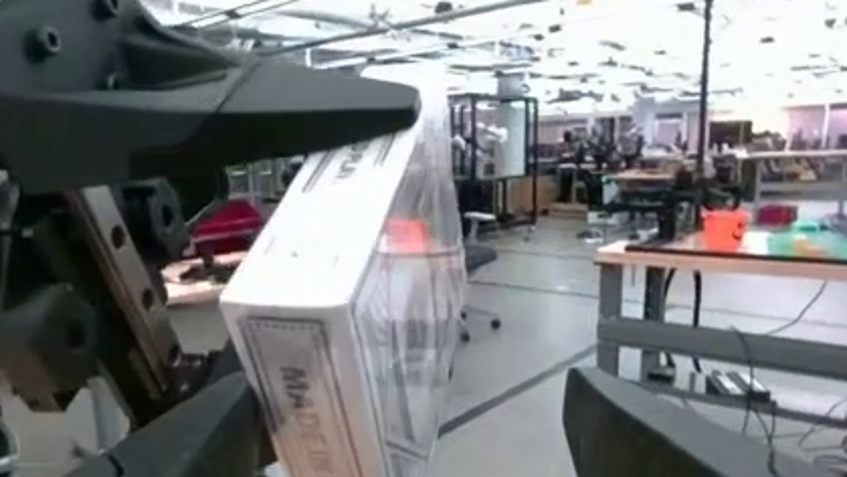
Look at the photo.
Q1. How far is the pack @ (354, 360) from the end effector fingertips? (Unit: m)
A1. 0.017 m

